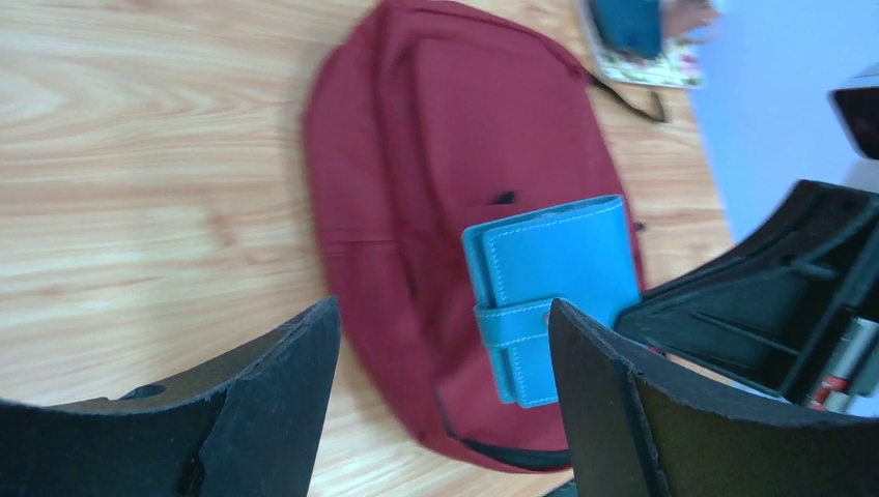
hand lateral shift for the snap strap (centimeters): right by 3.5
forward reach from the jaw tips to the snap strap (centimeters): 3.2
